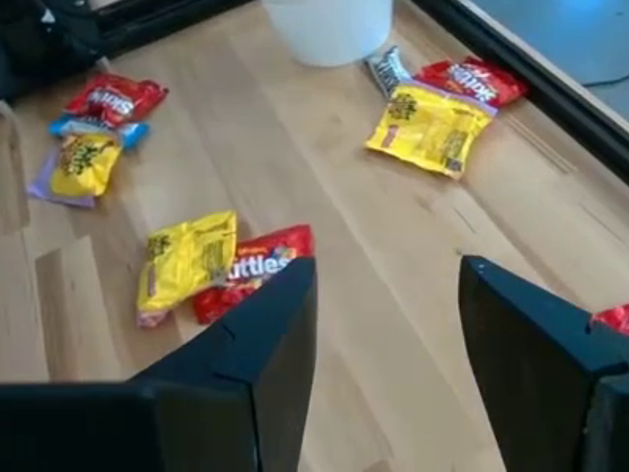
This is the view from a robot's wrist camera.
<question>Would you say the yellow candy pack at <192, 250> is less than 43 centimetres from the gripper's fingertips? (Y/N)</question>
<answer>Y</answer>
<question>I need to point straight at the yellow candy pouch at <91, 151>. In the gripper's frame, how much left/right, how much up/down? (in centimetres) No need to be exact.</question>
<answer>22 centimetres left, 6 centimetres down</answer>
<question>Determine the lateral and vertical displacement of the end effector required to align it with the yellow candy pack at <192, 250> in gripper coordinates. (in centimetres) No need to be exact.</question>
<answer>12 centimetres left, 11 centimetres down</answer>
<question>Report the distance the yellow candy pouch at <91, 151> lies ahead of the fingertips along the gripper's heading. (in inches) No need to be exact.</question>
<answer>12 inches</answer>
